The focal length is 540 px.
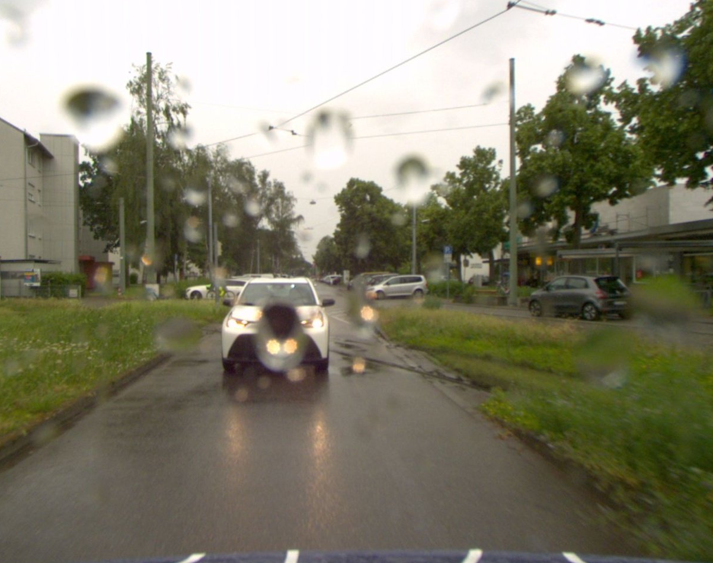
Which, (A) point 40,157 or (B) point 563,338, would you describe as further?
(A) point 40,157

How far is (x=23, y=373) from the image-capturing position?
6177 mm

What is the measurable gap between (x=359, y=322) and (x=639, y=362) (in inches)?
412

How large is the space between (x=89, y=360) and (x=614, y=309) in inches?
628

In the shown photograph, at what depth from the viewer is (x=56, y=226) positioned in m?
41.3

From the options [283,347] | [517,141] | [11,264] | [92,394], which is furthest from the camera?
[11,264]

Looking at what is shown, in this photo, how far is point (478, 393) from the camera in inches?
299

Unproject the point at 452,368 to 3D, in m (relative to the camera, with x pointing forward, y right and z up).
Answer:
(9.12, 1.50, -1.44)

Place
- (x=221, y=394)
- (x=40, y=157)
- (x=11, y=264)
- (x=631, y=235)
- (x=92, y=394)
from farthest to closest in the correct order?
(x=40, y=157) > (x=631, y=235) > (x=11, y=264) > (x=221, y=394) > (x=92, y=394)

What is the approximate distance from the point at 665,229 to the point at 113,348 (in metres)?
29.8

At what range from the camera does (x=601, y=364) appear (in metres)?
8.97

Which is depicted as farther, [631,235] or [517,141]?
[631,235]

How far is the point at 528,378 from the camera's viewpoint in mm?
8383

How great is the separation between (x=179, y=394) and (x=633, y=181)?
27021mm

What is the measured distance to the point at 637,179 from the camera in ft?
92.0

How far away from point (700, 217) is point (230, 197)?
147ft

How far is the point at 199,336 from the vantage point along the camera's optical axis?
43.9ft

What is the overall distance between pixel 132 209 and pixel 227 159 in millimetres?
27532

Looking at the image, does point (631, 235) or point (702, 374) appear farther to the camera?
point (631, 235)

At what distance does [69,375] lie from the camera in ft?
22.7

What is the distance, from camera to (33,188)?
3797 cm

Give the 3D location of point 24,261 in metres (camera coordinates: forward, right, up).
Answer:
(29.97, -19.95, 1.17)

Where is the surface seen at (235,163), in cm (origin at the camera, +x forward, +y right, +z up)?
(6209, -1464, 1386)
